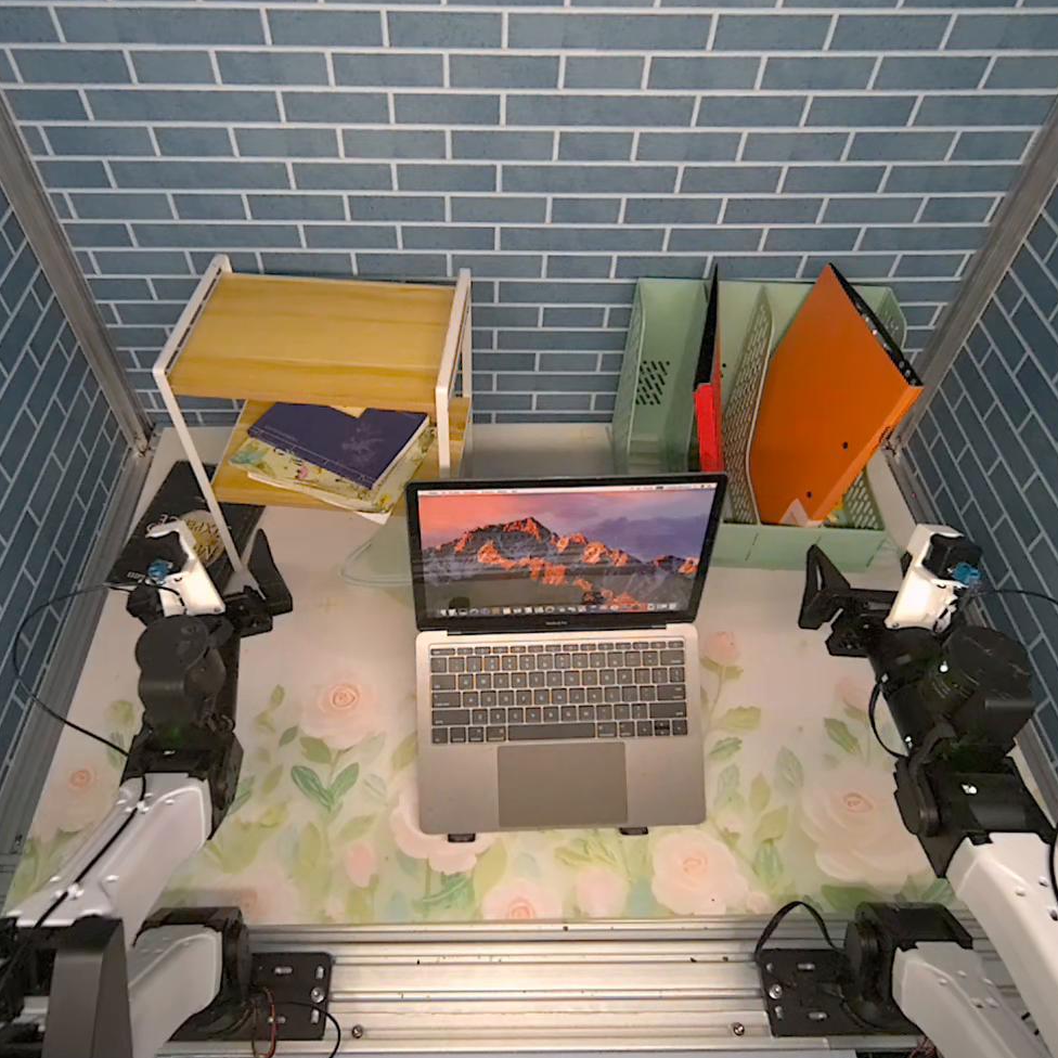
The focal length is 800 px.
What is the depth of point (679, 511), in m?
0.762
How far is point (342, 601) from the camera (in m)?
1.041
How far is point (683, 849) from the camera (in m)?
0.843
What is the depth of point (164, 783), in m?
0.603
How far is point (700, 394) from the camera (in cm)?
87.3
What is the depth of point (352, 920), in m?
0.802
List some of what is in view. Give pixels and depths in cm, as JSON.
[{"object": "orange file folder", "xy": [847, 400], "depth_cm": 86.3}, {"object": "patterned paper folder", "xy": [757, 339], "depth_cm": 106.0}]
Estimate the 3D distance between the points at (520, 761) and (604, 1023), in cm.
24.6
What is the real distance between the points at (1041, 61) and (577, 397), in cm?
66.9
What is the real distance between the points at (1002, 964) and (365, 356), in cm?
71.6
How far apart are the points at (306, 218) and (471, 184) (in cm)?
21.3
